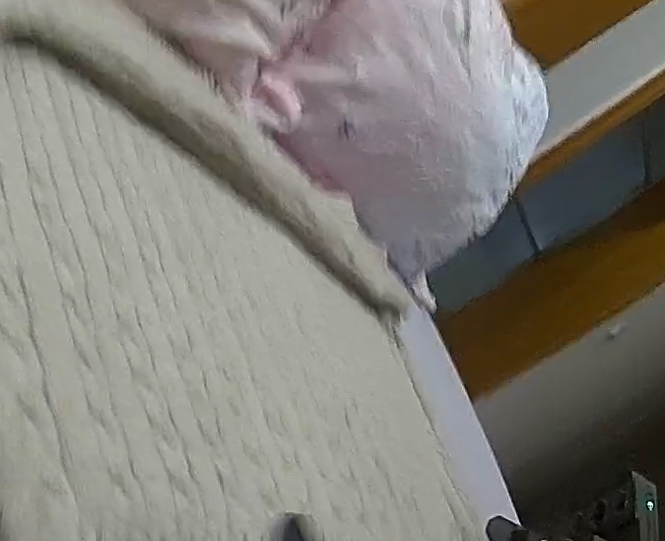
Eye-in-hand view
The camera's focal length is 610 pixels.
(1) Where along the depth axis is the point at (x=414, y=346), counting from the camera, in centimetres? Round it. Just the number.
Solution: 66
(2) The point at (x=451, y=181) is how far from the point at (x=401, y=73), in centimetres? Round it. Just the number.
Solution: 17
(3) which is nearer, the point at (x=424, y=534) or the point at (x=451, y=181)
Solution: point at (x=424, y=534)
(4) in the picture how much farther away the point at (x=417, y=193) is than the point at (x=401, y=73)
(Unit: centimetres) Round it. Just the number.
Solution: 11
